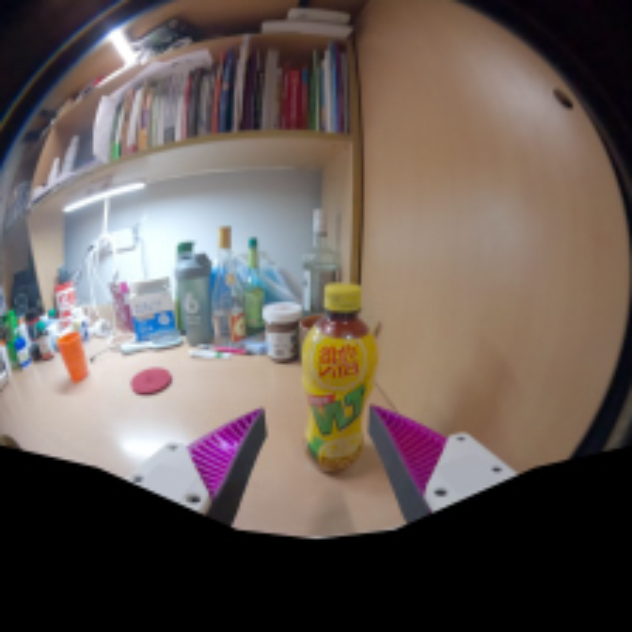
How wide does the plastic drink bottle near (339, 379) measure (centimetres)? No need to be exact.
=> About 6 centimeters.
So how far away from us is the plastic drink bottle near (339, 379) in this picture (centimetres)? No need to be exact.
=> About 20 centimeters.
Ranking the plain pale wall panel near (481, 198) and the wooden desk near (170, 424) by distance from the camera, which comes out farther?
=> The wooden desk.
